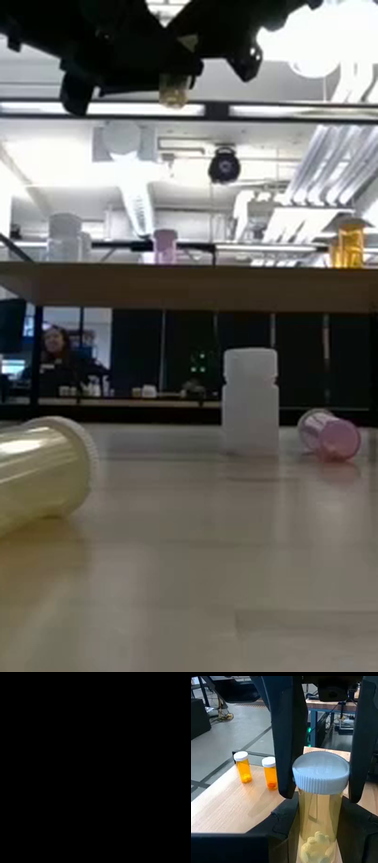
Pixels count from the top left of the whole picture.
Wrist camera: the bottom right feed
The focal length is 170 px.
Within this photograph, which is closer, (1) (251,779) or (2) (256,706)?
(1) (251,779)

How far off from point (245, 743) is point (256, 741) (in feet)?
0.541

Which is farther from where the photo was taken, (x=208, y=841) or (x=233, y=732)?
(x=233, y=732)

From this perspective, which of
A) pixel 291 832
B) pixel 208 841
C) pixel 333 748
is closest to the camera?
pixel 208 841

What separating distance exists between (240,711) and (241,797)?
4.213 m

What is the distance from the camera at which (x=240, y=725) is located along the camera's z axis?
136.71 inches

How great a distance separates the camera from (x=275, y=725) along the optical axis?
92 mm

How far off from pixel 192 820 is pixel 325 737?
2.241 m

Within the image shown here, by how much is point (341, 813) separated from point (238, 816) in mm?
238

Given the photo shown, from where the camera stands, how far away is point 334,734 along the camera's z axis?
101.54 inches

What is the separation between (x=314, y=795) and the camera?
0.078 metres

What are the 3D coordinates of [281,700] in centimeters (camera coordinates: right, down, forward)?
(-0.1, -3.5, 8.9)

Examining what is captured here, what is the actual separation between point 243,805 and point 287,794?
0.231 metres

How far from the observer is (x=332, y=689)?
131 mm

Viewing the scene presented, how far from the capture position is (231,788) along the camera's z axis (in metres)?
0.352

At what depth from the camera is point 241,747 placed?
2698mm

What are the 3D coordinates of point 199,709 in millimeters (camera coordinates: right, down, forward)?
(-1417, -1008, 3052)

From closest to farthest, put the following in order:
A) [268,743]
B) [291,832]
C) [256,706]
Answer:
1. [291,832]
2. [268,743]
3. [256,706]

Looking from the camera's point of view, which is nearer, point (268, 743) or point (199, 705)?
point (268, 743)

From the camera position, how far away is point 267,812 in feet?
0.952

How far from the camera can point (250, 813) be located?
29.3 cm

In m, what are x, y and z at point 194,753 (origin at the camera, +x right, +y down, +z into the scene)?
(-1.295, -0.235, 2.634)

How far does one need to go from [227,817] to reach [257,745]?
8.097ft
